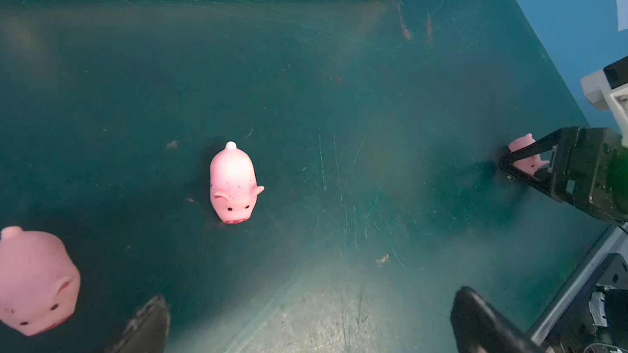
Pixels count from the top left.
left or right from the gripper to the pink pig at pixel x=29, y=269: left
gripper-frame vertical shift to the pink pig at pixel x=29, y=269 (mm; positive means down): 22
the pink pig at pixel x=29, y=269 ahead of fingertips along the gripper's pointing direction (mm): 33
